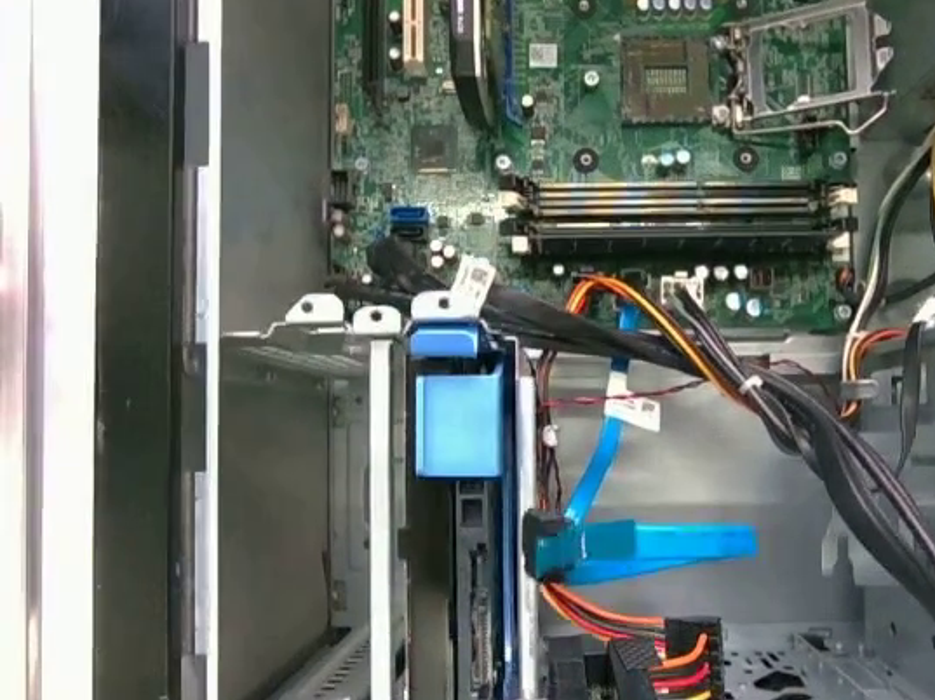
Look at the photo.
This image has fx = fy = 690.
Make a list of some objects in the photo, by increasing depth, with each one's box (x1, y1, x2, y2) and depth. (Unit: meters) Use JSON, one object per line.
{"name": "black cable bundle", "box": [331, 237, 696, 374], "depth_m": 0.274}
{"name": "yellow cable", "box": [590, 275, 745, 402], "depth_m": 0.286}

